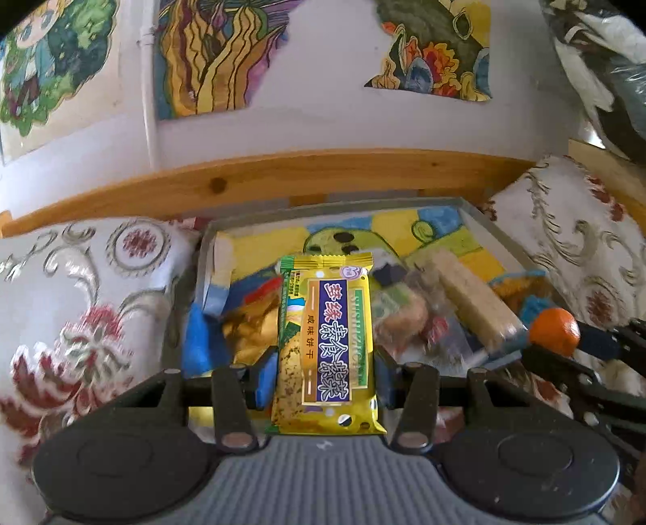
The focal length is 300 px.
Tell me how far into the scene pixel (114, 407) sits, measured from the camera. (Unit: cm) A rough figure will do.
It's 6 centimetres away.

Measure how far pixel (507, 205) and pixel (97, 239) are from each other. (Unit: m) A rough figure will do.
roughly 0.48 metres

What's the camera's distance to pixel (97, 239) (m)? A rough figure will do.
Around 0.22 metres.

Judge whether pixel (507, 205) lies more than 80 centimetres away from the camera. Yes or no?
no

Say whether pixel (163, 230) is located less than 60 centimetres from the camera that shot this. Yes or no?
yes

